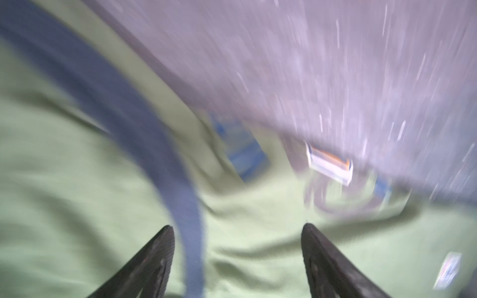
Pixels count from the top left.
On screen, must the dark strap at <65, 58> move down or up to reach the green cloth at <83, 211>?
Down
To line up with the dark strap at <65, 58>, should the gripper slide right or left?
Left
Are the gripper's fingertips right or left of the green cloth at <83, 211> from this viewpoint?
Right
